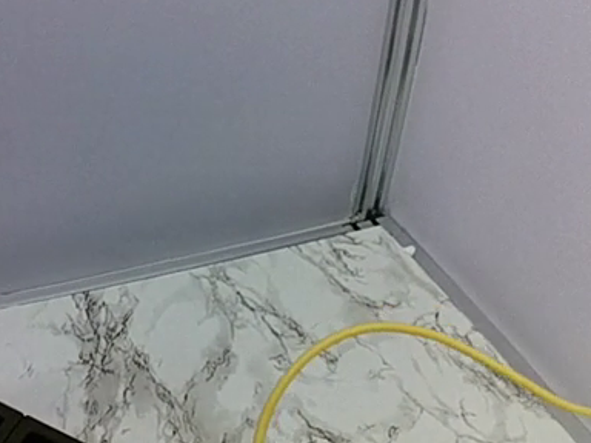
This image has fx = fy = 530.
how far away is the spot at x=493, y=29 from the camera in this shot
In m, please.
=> Approx. 0.470 m.
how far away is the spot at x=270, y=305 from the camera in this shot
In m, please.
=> Approx. 0.518 m.
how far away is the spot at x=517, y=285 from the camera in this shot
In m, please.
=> Approx. 0.503 m.
